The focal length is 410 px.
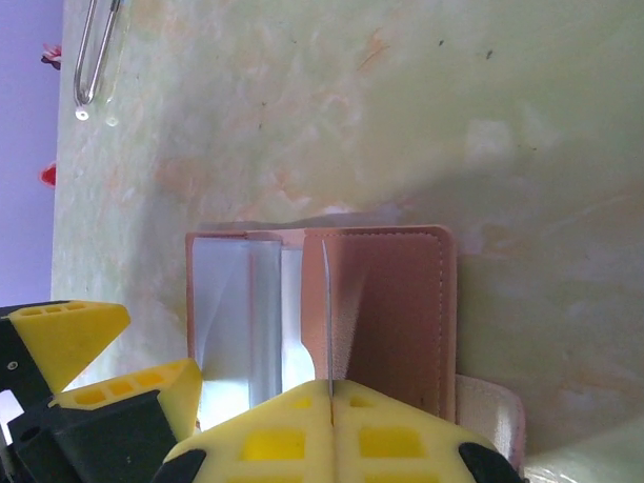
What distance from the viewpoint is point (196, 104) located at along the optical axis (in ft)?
0.784

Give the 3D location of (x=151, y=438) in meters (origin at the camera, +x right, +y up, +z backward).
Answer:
(-0.069, -0.079, -0.164)

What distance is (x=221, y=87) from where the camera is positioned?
21.7 cm

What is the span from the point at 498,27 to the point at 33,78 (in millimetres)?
686

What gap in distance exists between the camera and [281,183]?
0.578 ft

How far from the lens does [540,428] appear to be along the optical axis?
0.098m

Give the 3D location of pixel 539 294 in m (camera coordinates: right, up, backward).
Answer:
(0.053, -0.013, -0.099)

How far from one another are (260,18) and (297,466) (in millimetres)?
193

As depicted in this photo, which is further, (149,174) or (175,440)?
(149,174)

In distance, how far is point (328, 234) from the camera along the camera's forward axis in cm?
14.4

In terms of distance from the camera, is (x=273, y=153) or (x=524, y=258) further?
(x=273, y=153)

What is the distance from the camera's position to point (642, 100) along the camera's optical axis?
0.085 metres

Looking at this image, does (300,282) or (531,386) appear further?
(300,282)

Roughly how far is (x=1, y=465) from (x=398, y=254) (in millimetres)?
171

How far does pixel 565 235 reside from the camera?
95 millimetres

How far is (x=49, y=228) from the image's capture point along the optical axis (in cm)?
60.2

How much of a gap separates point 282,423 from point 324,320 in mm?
70

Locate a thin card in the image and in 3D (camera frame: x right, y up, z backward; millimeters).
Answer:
[327,313], at (2, -24, -136)
